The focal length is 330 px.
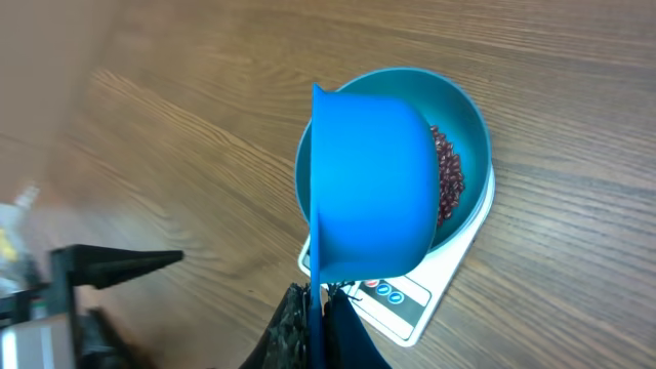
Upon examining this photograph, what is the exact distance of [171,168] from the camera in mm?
557

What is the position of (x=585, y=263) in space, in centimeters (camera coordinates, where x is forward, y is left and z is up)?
(27.9, -22.1, -6.9)

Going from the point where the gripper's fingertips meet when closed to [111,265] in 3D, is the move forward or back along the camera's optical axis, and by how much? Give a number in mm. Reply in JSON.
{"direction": "forward", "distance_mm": 156}

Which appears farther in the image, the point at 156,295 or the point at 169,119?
the point at 169,119

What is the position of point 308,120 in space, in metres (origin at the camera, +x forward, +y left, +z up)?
(0.448, 0.023, 0.084)

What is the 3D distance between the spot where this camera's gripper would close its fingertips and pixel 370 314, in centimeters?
26.7

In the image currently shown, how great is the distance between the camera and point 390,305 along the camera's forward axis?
32.8 cm

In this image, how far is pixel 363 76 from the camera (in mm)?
299

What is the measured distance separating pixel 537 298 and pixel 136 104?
2.352ft

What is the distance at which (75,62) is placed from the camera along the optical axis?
29.76 inches

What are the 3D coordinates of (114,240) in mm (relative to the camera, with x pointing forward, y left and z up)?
(584, 374, -102)

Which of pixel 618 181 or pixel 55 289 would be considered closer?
pixel 55 289

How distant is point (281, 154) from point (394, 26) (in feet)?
0.72

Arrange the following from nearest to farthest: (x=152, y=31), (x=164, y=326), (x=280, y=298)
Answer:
(x=280, y=298), (x=164, y=326), (x=152, y=31)

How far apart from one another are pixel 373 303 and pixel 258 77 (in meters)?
0.37

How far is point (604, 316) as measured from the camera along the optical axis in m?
0.27

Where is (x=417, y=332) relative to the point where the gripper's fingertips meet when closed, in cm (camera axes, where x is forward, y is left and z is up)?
(21.7, -8.7, -10.6)

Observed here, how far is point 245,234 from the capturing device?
451 millimetres

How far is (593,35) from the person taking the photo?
0.32 metres

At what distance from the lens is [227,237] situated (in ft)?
1.53

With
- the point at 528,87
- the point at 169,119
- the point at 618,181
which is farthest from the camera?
the point at 169,119

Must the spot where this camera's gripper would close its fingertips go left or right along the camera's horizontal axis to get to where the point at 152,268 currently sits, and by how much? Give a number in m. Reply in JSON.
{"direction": "left", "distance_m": 0.144}

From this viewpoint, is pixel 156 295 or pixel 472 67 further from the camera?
pixel 156 295

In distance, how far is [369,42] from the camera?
43.3 cm

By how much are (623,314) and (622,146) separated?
14.0 cm

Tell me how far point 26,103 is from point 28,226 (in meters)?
0.28

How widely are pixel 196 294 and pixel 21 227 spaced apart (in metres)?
0.60
